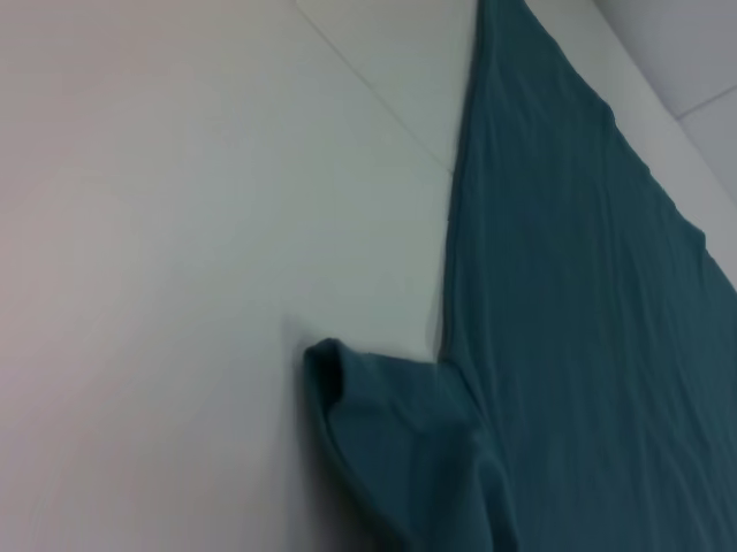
Query: I'm trying to figure out if the spot at column 118, row 343 or the spot at column 598, row 282 is closer to the camera. Which?
Result: The spot at column 118, row 343
Query: Guess how far the spot at column 199, row 135 is from the lens. No need to be exact.
Result: 23 cm
Query: From where this photo was taken, how far away is the spot at column 217, row 158? No need to be exact.
Result: 23 cm
Query: Give the depth of the spot at column 572, row 132 relative to the camera. No need to be exact.
Result: 54 cm
